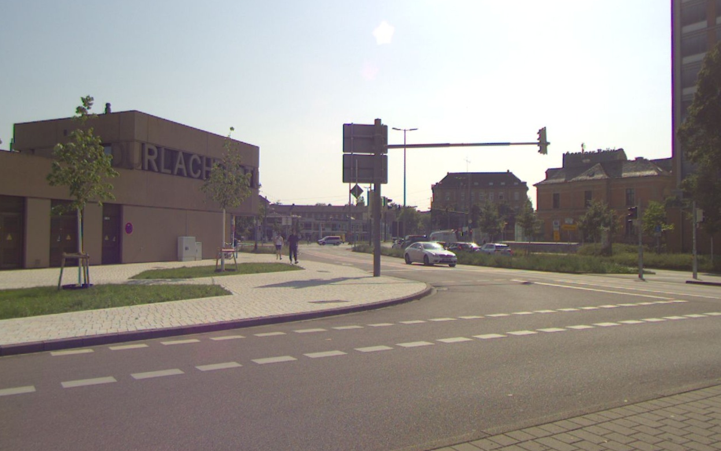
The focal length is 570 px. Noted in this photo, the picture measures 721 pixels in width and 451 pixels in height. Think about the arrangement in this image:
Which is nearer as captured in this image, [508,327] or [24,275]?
[508,327]

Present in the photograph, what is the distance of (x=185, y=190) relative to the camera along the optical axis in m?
32.0

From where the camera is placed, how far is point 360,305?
39.8 ft

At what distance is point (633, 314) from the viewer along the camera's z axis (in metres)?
11.3

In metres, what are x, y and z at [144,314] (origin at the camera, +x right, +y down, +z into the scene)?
(-3.72, 1.47, 9.49)

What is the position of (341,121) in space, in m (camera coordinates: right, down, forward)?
(-0.81, -4.11, 23.56)

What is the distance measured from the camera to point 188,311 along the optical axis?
32.6ft

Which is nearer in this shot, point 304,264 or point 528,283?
point 528,283

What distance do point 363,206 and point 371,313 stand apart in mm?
12865

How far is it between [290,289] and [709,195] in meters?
35.3

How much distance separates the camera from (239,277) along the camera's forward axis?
19.1 meters

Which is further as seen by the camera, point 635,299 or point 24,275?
point 24,275

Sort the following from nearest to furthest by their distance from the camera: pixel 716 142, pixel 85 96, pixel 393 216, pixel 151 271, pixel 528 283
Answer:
pixel 85 96 → pixel 528 283 → pixel 151 271 → pixel 716 142 → pixel 393 216

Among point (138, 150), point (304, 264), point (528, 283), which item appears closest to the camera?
point (528, 283)

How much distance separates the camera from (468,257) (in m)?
40.7

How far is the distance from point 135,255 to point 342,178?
12190 mm

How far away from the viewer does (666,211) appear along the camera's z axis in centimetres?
6289

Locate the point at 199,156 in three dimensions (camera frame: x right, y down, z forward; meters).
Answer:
(-9.70, -4.00, 33.43)

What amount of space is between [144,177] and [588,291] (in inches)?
861

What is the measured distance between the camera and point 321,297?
12.8 m

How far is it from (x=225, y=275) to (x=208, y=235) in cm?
1544

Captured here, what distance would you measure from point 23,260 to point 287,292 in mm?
14119

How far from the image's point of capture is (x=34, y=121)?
30.0 m
